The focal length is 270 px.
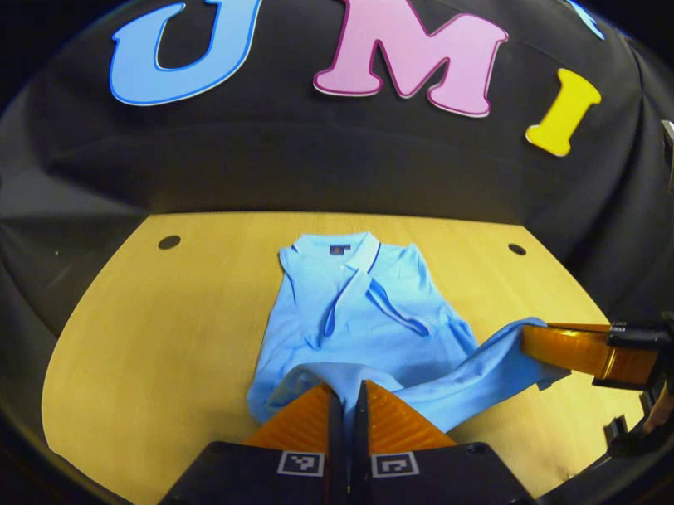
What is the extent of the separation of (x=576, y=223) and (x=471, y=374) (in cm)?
79.8

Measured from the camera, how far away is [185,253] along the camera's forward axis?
45.6 centimetres

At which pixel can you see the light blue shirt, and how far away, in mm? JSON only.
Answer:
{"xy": [364, 309], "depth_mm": 373}

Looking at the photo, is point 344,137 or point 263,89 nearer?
point 263,89

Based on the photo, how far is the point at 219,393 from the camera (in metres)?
0.25

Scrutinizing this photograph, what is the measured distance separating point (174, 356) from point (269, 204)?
39.8cm

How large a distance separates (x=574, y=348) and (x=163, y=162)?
0.66 m

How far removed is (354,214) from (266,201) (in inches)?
7.89

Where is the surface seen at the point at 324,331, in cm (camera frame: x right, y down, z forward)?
(-1.6, 11.1, 32.1)

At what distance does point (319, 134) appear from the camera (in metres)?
0.44

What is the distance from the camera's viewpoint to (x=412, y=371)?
287mm

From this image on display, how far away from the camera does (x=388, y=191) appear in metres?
0.56

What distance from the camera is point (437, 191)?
557 millimetres

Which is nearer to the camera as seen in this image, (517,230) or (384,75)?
(384,75)

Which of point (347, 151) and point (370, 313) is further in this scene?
point (347, 151)

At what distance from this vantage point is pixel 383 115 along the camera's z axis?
413 millimetres

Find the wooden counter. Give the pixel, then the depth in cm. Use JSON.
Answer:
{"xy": [170, 352], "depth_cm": 28.2}

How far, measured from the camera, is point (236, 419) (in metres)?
0.22

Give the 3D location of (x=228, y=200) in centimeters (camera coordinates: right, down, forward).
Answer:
(-23.9, -13.1, 54.6)
